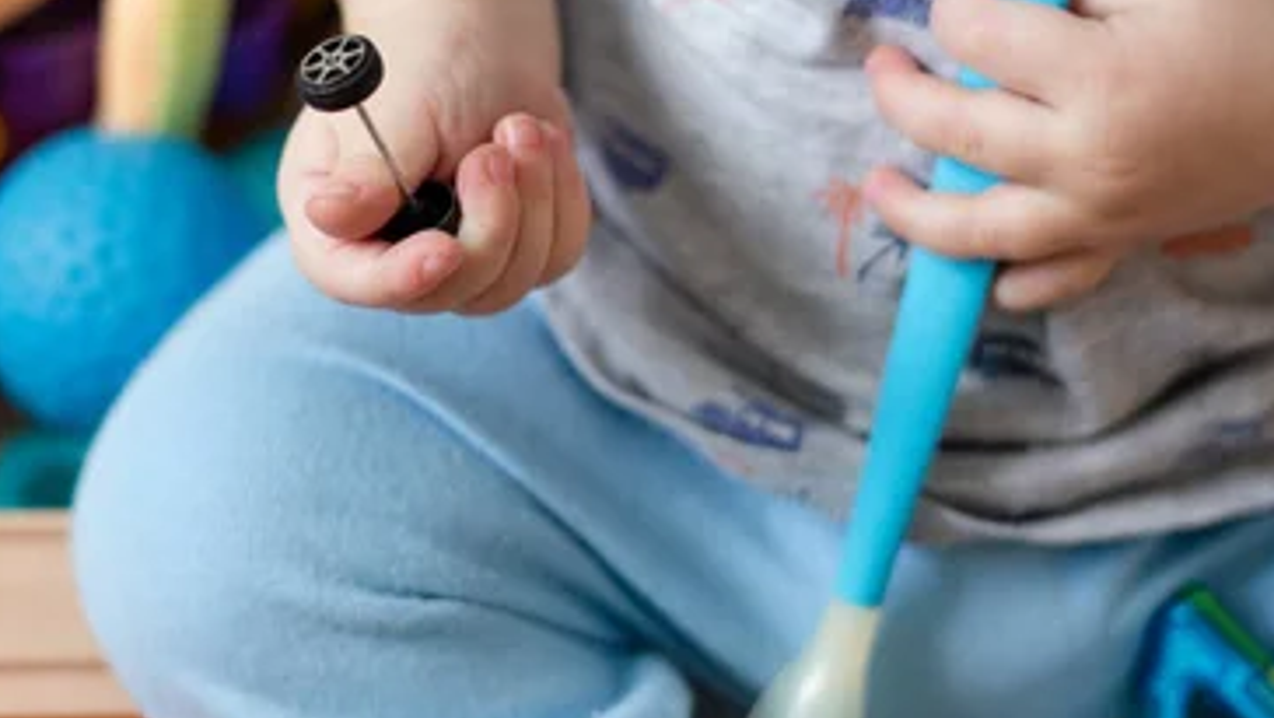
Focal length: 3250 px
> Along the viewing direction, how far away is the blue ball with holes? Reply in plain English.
699 mm or so.
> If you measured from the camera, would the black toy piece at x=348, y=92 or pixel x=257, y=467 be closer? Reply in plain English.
The black toy piece at x=348, y=92 is in front.
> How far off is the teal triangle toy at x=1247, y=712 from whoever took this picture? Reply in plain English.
626 mm, roughly.
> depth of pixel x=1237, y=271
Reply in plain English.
Maybe 621 mm.
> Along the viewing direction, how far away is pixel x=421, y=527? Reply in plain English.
It's roughly 618 mm from the lens.
